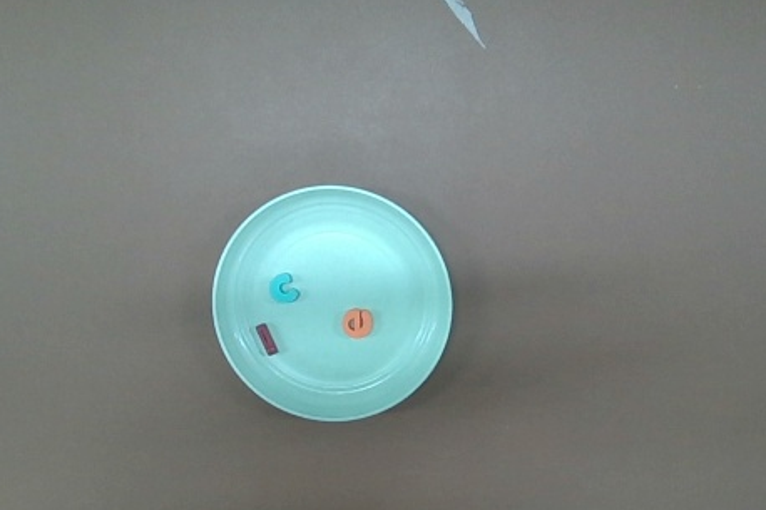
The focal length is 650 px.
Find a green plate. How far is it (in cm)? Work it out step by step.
Pixel: (331, 271)
Endpoints: (213, 303), (450, 303)
Size in the image = 450 - 213 = 237 px
Real size ≈ 19.7 cm
Depth = focal length · real size / size in the image = 650 · 19.7 / 237 = 54.0 cm
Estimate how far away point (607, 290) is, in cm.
55.5
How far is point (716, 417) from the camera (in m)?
0.575
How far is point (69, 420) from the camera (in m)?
0.583
